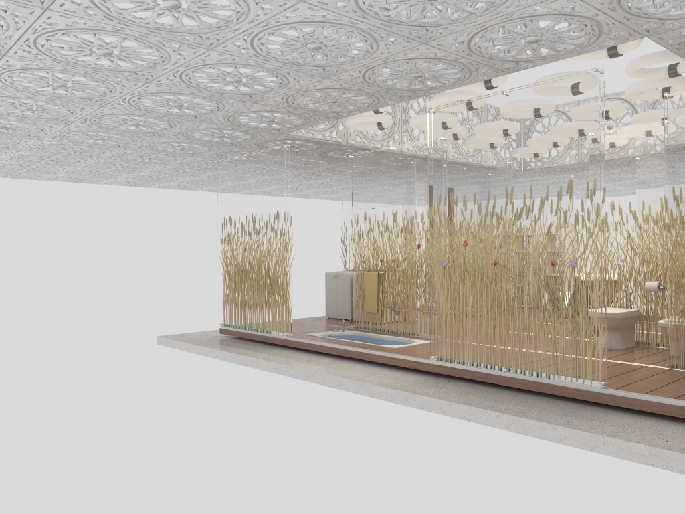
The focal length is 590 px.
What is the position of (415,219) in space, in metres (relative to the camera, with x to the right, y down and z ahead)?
(0.97, -0.50, 7.94)

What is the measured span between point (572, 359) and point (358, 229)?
4.32 metres

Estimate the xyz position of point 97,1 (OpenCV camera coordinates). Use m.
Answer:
(-1.61, -1.68, 3.89)

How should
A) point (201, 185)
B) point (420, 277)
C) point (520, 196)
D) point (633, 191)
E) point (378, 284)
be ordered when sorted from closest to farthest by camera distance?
point (520, 196) < point (633, 191) < point (420, 277) < point (378, 284) < point (201, 185)

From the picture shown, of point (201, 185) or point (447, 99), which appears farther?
point (201, 185)

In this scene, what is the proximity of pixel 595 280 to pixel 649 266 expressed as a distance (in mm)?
2556

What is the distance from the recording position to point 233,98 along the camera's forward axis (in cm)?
632

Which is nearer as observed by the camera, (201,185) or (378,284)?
(378,284)

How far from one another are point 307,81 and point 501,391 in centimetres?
346

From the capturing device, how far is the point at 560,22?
171 inches

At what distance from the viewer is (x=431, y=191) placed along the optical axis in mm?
6122

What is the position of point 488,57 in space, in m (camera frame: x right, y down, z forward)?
(1.25, -1.71, 5.09)

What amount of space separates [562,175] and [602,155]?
35 centimetres

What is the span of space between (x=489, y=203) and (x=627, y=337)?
9.00ft

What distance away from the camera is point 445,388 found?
562 cm

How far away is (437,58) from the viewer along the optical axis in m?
5.11

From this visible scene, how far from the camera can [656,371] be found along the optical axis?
18.1 feet

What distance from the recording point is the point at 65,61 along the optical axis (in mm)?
5091

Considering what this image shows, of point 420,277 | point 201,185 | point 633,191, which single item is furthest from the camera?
point 201,185

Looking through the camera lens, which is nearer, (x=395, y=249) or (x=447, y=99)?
(x=447, y=99)

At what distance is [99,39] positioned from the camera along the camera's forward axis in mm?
4581

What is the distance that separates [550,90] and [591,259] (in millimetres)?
1500

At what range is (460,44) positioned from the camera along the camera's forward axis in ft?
15.6
